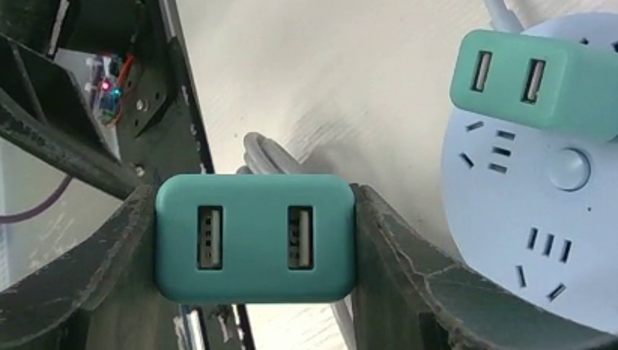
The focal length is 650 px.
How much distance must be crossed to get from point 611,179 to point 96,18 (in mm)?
417

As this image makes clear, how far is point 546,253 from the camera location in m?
0.23

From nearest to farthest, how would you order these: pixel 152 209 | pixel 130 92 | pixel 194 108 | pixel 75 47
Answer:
1. pixel 152 209
2. pixel 194 108
3. pixel 75 47
4. pixel 130 92

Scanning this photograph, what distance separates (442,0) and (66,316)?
0.27m

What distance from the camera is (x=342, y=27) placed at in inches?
14.12

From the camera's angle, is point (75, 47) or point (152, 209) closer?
point (152, 209)

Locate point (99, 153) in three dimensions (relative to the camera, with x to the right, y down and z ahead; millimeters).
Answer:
(-61, -6, 185)

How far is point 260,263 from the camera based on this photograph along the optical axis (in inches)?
4.99

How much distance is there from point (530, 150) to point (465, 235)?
0.04 metres

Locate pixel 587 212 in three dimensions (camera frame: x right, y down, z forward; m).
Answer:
(0.091, 0.012, 0.221)

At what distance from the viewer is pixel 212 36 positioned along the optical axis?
465mm

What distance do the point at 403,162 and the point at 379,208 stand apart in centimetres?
19.5

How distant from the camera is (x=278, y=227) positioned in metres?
0.13

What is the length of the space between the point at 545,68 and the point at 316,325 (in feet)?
0.72

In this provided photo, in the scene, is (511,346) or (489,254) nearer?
(511,346)

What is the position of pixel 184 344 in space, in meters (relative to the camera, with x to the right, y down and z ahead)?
(-0.088, 0.118, 0.459)

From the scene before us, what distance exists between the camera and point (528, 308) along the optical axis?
8.4 centimetres

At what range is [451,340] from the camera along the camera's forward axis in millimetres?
71

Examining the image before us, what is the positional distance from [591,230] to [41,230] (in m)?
0.63

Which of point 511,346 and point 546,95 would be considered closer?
point 511,346

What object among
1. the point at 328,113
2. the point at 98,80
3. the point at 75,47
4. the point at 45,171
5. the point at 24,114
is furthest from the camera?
the point at 45,171

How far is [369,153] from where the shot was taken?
33.8 centimetres

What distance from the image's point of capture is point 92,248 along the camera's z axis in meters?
0.10
